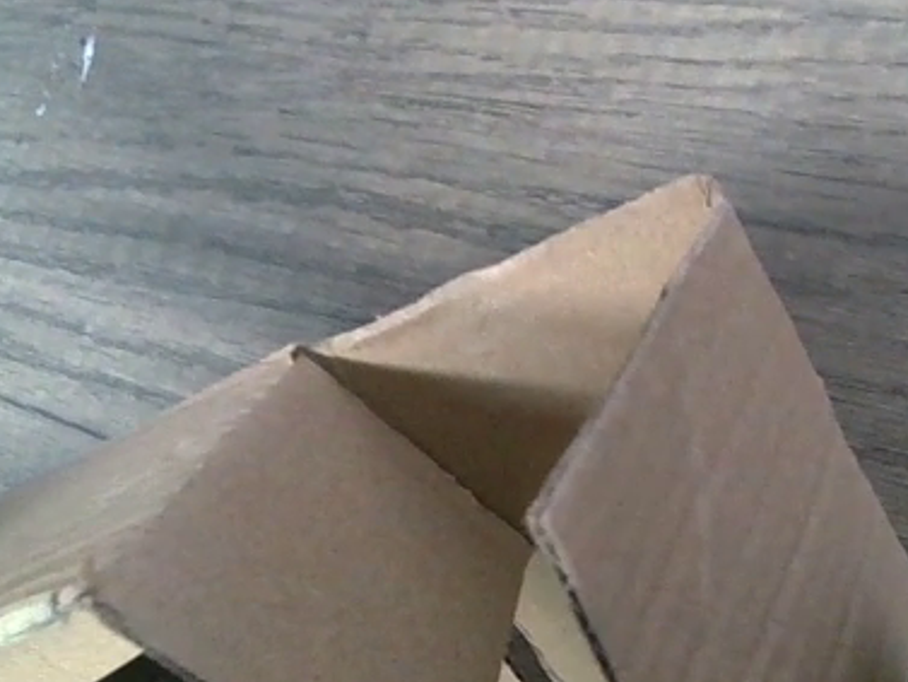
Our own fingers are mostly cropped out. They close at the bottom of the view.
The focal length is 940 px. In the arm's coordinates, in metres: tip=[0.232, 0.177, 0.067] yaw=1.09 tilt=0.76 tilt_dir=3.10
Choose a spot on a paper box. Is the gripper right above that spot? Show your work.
Paper box: at (586, 454)
Going straight down, the gripper lands at: (722, 632)
Offset right in the image ~ 0.012 m (measured in the arm's xy plane; from this camera angle, the point appears left of the landing spot)
Offset up in the image ~ 0.019 m
Image right, in the arm's axes = (cos(yaw), sin(yaw)) = (cos(1.09), sin(1.09)) = (0.462, 0.887)
Image up, in the arm's axes = (-sin(yaw), cos(yaw)) = (-0.887, 0.462)
Move = offset right * image right + offset up * image up = 0.012 * (0.462, 0.887) + 0.019 * (-0.887, 0.462) = (-0.011, 0.019) m
Target = tip + move = (0.232, 0.177) + (-0.011, 0.019) = (0.221, 0.196) m
Distance to move = sqrt((-0.011)**2 + 0.019**2) = 0.022 m
Lined up (within 0.02 m)? 0.022 >= 0.02, so no
